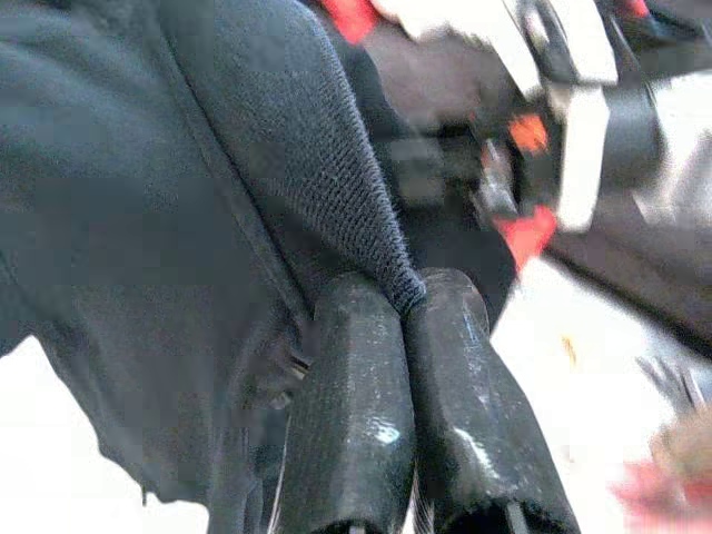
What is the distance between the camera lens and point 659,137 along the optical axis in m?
0.18

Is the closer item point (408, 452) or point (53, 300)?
point (408, 452)

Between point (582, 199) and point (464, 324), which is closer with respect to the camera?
point (464, 324)

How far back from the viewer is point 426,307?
7.4 centimetres

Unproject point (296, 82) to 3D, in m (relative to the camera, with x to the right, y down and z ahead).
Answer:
(-0.013, -0.039, 0.091)

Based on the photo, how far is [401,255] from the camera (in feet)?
0.27

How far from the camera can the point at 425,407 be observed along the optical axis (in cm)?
5.9

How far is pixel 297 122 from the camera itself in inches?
3.55

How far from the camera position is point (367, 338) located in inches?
2.59

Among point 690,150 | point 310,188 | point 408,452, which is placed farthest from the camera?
point 690,150

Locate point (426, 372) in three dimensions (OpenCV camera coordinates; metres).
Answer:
(0.009, 0.014, 0.062)

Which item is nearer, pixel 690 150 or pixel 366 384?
pixel 366 384

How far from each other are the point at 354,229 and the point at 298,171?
0.058ft

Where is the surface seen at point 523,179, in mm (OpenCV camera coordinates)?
(74, -42, 202)

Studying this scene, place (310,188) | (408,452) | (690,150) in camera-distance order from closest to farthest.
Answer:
1. (408,452)
2. (310,188)
3. (690,150)

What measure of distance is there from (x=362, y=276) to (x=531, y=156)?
0.14 m

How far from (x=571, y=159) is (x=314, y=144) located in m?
0.14

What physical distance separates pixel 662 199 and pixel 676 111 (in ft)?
0.12

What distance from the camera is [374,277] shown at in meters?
0.08

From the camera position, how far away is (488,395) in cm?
5.8

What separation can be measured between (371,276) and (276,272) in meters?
0.03

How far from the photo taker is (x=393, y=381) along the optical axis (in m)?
0.06
